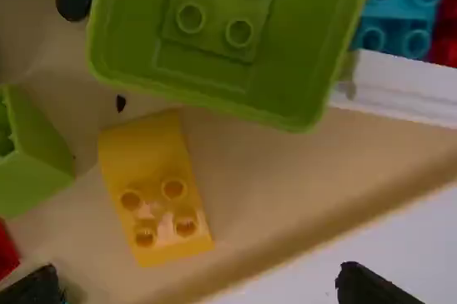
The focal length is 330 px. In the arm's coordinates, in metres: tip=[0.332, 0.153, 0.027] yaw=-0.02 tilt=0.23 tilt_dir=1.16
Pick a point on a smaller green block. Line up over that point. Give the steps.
Smaller green block: pixel (21, 148)
Where the gripper would land: (192, 231)
Offset right in the image ≈ -0.055 m
Offset up in the image ≈ 0.037 m
Image right, in the arm's axes = (cos(yaw), sin(yaw)) = (cos(-0.02), sin(-0.02)) = (1.000, -0.020)
Image up, in the arm's axes = (-sin(yaw), cos(yaw)) = (0.020, 1.000)
Move = offset right * image right + offset up * image up = -0.055 * (1.000, -0.020) + 0.037 * (0.020, 1.000) = (-0.054, 0.038) m
New position = tip + move = (0.332, 0.153) + (-0.054, 0.038) = (0.278, 0.191) m
Length of the move = sqrt((-0.054)^2 + 0.038^2) = 0.066 m
Lined up to begin with (within 0.02 m)? 0.066 >= 0.02, so no
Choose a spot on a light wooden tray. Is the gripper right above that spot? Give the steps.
Light wooden tray: pixel (284, 186)
Where the gripper would land: (192, 231)
Offset right in the image ≈ 0.043 m
Offset up in the image ≈ 0.011 m
Image right, in the arm's axes = (cos(yaw), sin(yaw)) = (cos(-0.02), sin(-0.02)) = (1.000, -0.020)
Image up, in the arm's axes = (-sin(yaw), cos(yaw)) = (0.020, 1.000)
Move = offset right * image right + offset up * image up = 0.043 * (1.000, -0.020) + 0.011 * (0.020, 1.000) = (0.043, 0.010) m
New position = tip + move = (0.332, 0.153) + (0.043, 0.010) = (0.375, 0.163) m
Length of the move = sqrt(0.043^2 + 0.010^2) = 0.044 m
Lined up (within 0.02 m)? 0.044 >= 0.02, so no
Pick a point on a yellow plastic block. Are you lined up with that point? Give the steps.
Yellow plastic block: pixel (158, 190)
Where the gripper would land: (192, 231)
Offset right in the image ≈ -0.012 m
Offset up in the image ≈ 0.018 m
Image right, in the arm's axes = (cos(yaw), sin(yaw)) = (cos(-0.02), sin(-0.02)) = (1.000, -0.020)
Image up, in the arm's axes = (-sin(yaw), cos(yaw)) = (0.020, 1.000)
Move = offset right * image right + offset up * image up = -0.012 * (1.000, -0.020) + 0.018 * (0.020, 1.000) = (-0.012, 0.018) m
New position = tip + move = (0.332, 0.153) + (-0.012, 0.018) = (0.320, 0.171) m
Length of the move = sqrt((-0.012)^2 + 0.018^2) = 0.022 m
Lined up (within 0.02 m)? 0.022 >= 0.02, so no
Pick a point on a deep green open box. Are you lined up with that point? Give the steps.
Deep green open box: pixel (233, 36)
Where the gripper would land: (192, 231)
Offset right in the image ≈ 0.014 m
Offset up in the image ≈ 0.071 m
Image right, in the arm's axes = (cos(yaw), sin(yaw)) = (cos(-0.02), sin(-0.02)) = (1.000, -0.020)
Image up, in the arm's axes = (-sin(yaw), cos(yaw)) = (0.020, 1.000)
Move = offset right * image right + offset up * image up = 0.014 * (1.000, -0.020) + 0.071 * (0.020, 1.000) = (0.015, 0.071) m
New position = tip + move = (0.332, 0.153) + (0.015, 0.071) = (0.347, 0.224) m
Length of the move = sqrt(0.015^2 + 0.071^2) = 0.073 m
Lined up (within 0.02 m)? 0.073 >= 0.02, so no
